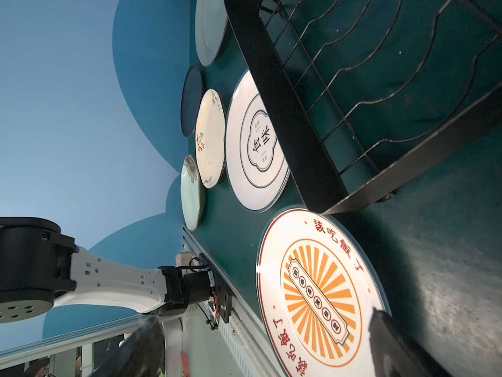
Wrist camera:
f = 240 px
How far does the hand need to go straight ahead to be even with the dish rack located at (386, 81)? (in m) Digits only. 0.147
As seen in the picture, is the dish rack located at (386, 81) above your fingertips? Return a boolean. True
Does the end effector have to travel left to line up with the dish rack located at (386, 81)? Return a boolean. False
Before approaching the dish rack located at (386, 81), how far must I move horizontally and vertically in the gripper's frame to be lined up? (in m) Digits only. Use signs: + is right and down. [0.106, -0.076]
